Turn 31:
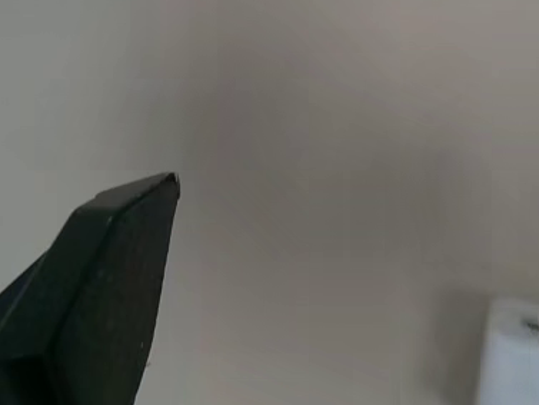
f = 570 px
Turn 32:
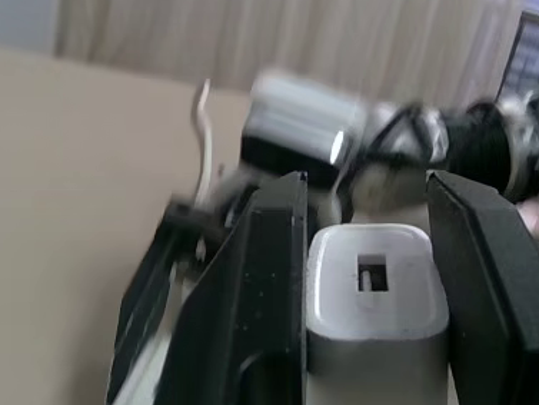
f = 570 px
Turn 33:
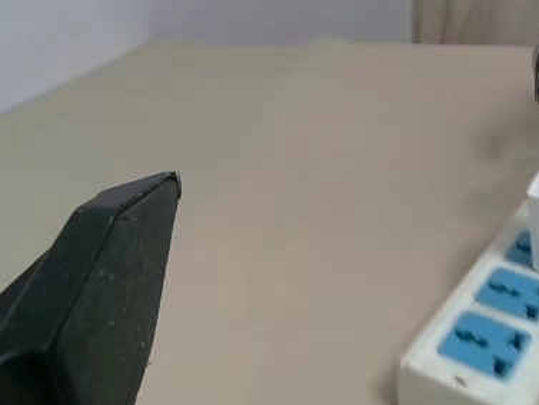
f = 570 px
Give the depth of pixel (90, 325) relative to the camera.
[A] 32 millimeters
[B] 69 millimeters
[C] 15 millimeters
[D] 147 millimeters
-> [B]
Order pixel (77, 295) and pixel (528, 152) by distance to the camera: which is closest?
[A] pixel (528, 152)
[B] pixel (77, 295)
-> [B]
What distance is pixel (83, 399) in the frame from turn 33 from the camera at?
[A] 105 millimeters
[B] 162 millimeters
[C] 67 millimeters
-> [C]
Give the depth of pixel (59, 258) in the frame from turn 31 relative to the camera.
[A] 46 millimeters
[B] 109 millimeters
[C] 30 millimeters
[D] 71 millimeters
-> [D]
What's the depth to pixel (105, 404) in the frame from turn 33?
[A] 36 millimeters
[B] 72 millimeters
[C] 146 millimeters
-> [B]
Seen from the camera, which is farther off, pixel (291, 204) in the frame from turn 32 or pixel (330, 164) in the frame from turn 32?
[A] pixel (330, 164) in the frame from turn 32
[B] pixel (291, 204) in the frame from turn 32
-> [A]
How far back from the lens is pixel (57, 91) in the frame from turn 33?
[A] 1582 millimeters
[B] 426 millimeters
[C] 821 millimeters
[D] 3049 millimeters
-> [C]
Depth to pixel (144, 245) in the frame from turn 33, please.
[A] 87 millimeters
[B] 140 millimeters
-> [A]
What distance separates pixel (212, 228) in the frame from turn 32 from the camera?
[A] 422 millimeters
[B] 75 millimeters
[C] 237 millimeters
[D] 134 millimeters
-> [C]
